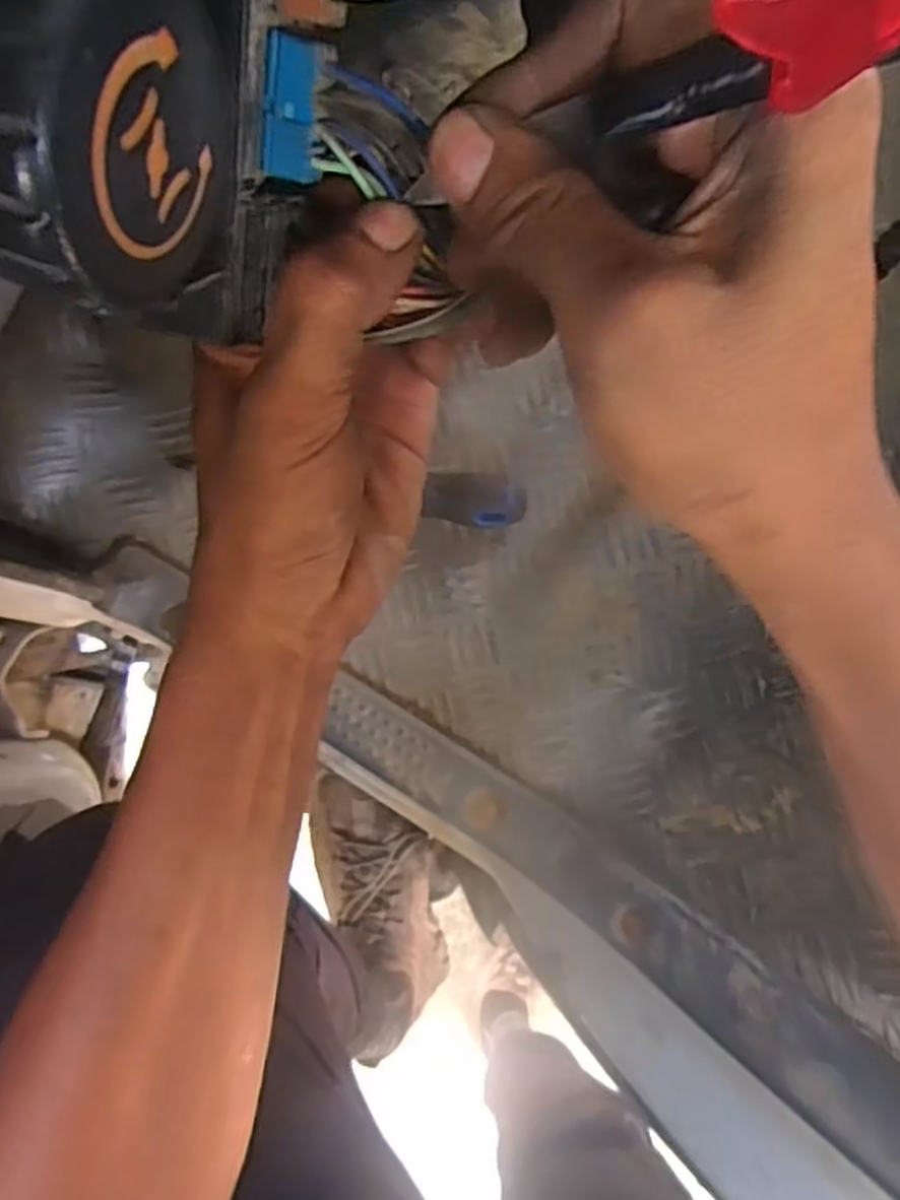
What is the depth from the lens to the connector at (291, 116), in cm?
18.9
